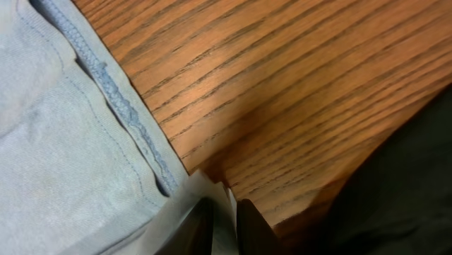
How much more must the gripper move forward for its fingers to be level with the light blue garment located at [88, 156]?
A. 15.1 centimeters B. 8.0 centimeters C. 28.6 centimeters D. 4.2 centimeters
D. 4.2 centimeters
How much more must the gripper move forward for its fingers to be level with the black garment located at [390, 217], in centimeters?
1.3 centimeters
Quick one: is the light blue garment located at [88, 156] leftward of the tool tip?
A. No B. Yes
B. Yes
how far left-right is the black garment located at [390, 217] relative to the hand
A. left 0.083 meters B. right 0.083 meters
B. right 0.083 meters
